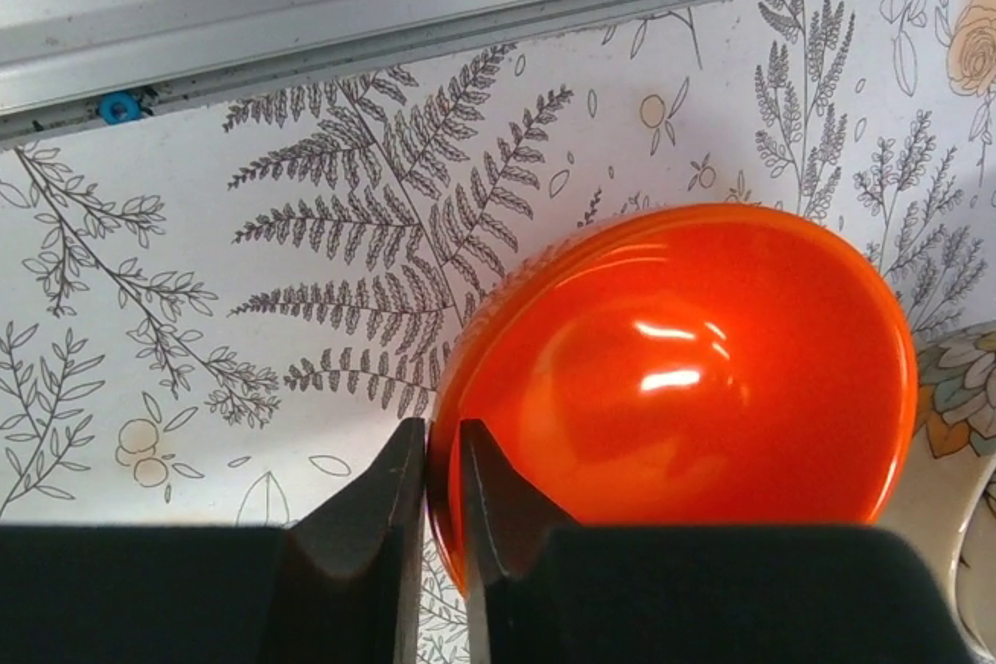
The glossy orange bowl at [678, 372] is located 6.4 cm from the end effector's fingertips.
